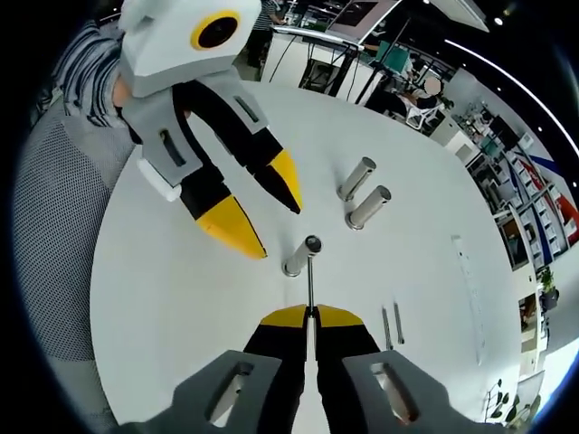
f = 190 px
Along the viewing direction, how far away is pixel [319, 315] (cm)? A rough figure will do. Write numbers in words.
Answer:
ten centimetres
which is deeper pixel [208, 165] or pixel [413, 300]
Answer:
pixel [413, 300]
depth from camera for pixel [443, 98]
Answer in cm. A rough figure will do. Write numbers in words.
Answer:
two hundred fifty-eight centimetres
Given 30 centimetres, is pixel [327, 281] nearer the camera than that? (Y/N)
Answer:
Y
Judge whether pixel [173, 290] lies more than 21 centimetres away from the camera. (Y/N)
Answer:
N
